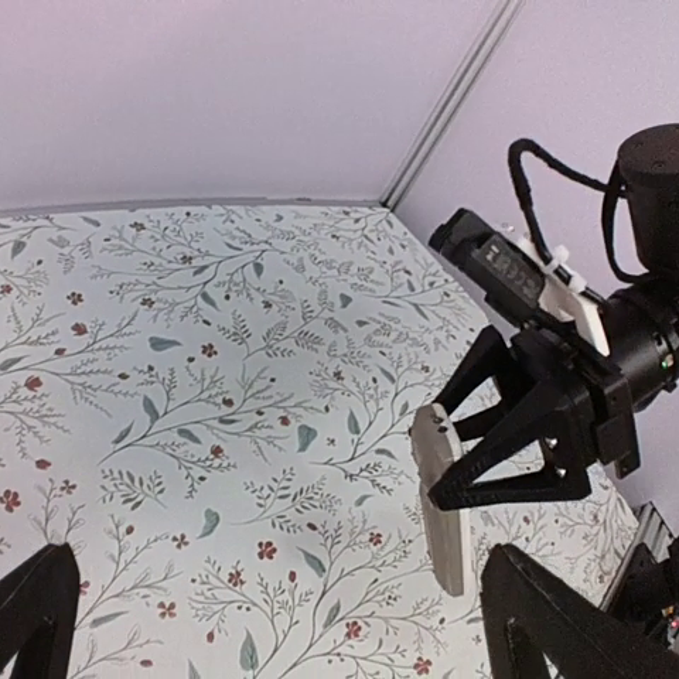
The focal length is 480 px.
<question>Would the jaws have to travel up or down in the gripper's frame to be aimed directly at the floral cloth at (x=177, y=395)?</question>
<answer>Down.</answer>
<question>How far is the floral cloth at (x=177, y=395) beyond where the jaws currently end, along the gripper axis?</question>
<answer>Approx. 29.4 centimetres.</answer>
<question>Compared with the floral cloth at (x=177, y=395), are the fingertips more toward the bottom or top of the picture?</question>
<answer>Bottom.</answer>
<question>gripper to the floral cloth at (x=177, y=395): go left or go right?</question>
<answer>left</answer>
